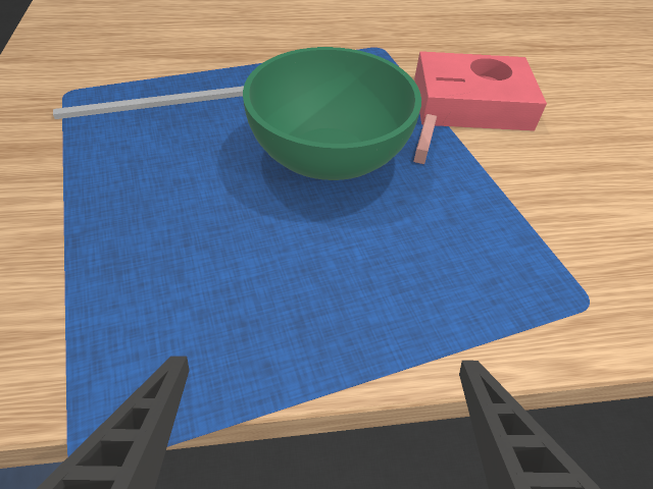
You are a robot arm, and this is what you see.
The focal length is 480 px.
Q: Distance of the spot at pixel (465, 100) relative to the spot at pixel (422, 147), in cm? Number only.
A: 6.6
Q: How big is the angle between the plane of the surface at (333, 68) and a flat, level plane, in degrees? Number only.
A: 78
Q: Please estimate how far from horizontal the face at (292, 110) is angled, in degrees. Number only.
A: 48
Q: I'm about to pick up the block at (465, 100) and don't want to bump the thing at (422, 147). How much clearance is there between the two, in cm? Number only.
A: 0.4
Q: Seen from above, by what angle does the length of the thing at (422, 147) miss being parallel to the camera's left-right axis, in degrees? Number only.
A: 73
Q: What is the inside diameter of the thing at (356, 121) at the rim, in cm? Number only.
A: 12.2
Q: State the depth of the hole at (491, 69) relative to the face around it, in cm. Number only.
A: 1.8
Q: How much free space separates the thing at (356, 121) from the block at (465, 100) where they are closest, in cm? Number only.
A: 3.4
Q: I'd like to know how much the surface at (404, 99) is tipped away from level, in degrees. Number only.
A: 80
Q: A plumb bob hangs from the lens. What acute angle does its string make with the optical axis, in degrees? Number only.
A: 40
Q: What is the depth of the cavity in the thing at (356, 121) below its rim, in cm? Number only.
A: 5.5
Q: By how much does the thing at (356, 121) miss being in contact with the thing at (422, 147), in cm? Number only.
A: 1.7
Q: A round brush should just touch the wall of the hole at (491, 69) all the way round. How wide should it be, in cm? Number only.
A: 3.8
